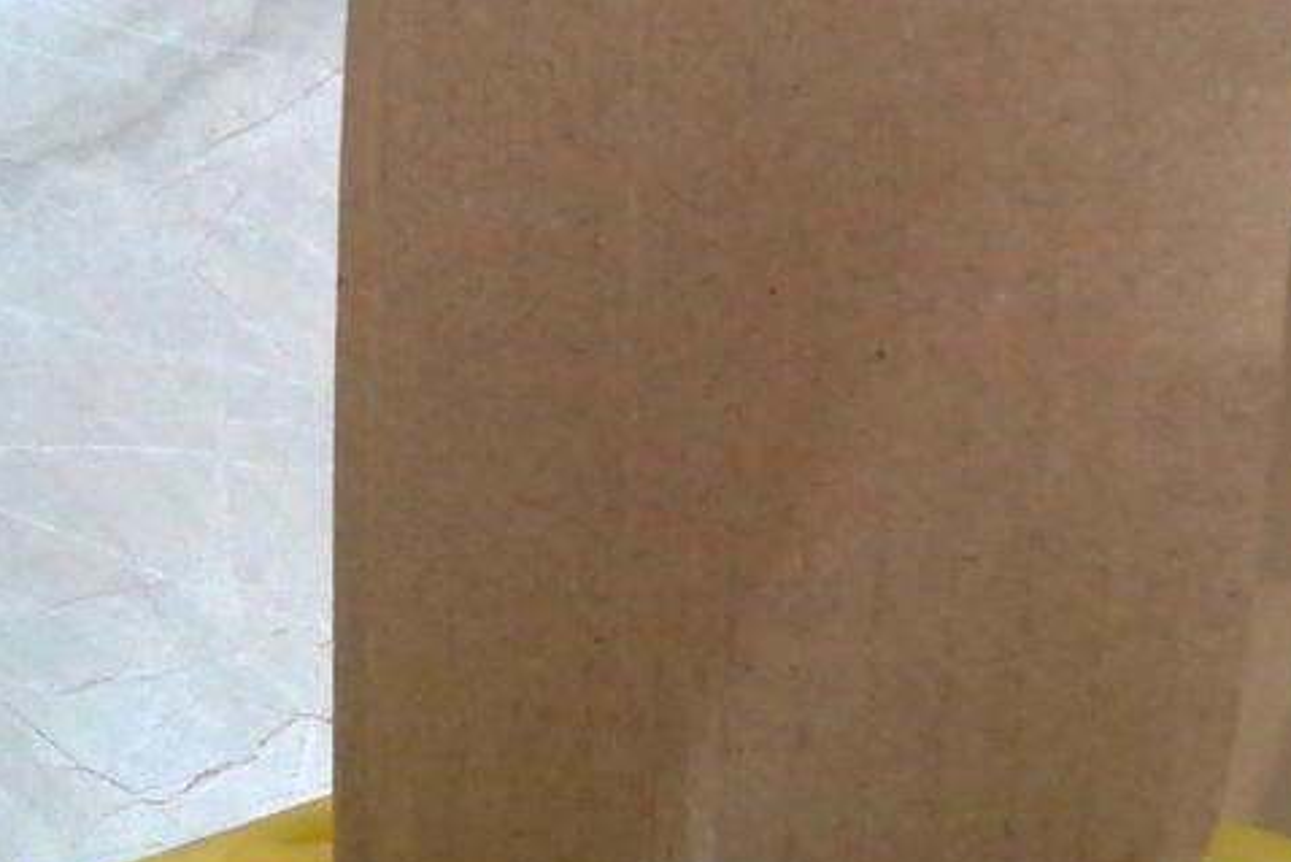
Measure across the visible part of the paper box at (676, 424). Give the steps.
True span: about 5.0 cm
Edges: (336, 424), (1273, 424)
Apparent span = 1273 - 336 = 937 px
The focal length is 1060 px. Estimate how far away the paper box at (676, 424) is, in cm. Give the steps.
Depth = focal length * true span / apparent span = 1060 * 5.0 / 937 = 5.7 cm
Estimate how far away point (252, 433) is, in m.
0.205
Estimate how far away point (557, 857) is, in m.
0.061
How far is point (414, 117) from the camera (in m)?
0.057
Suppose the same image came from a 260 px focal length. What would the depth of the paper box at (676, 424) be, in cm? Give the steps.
Depth = focal length * true span / apparent span = 260 * 5.0 / 937 = 1.4 cm
